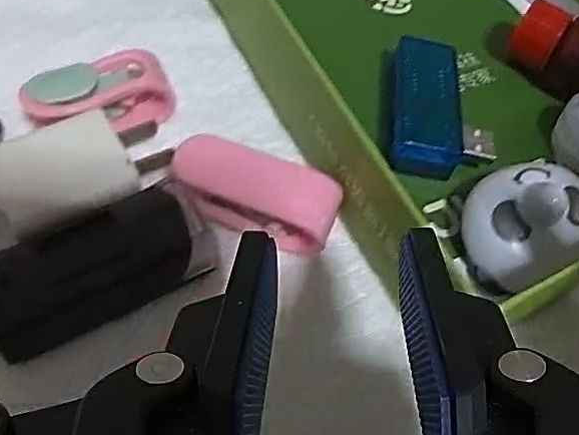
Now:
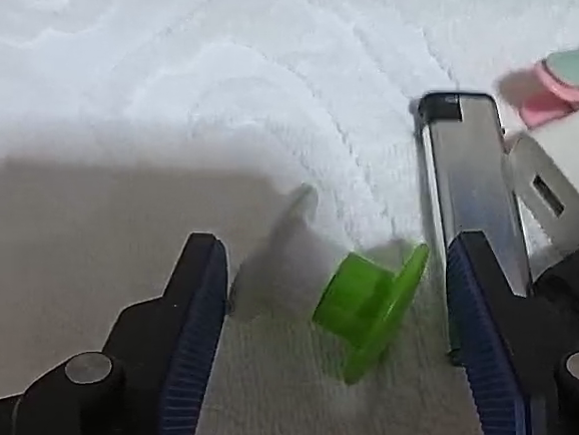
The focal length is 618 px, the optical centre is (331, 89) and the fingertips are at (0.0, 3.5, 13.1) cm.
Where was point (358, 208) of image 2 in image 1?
out of view
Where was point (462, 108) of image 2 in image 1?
out of view
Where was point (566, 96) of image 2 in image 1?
[38, 113]
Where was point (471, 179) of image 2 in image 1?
out of view
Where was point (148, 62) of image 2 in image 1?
out of view
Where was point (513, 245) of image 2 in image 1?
out of view
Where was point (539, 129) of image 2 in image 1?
[3, 145]
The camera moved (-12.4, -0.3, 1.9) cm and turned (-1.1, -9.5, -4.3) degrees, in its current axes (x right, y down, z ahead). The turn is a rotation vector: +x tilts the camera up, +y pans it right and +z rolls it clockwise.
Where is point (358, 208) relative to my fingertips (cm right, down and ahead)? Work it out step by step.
Same point in image 1: out of view, so can't triangulate
Depth ≈ 15.3 cm
Right of the camera = (x - centre x) * depth / focal length = (358 - 331) * 15.3 / 618 = 0.7 cm
Down from the camera = (y - centre y) * depth / focal length = (208 - 89) * 15.3 / 618 = 2.9 cm
Offset = (right, down, depth) - fingertips = (0.7, 2.9, 15.3) - (0.0, 3.5, 13.1) = (0.7, -0.6, 2.2) cm
Would the fingertips close on that exact spot? no
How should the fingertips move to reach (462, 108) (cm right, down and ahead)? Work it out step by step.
Same point in image 1: out of view, so can't triangulate
Depth ≈ 16.9 cm
Right of the camera = (x - centre x) * depth / focal length = (462 - 331) * 16.9 / 618 = 3.6 cm
Down from the camera = (y - centre y) * depth / focal length = (108 - 89) * 16.9 / 618 = 0.5 cm
Offset = (right, down, depth) - fingertips = (3.6, 0.5, 16.9) - (0.0, 3.5, 13.1) = (3.6, -3.0, 3.8) cm
Would the fingertips close on that exact spot? no
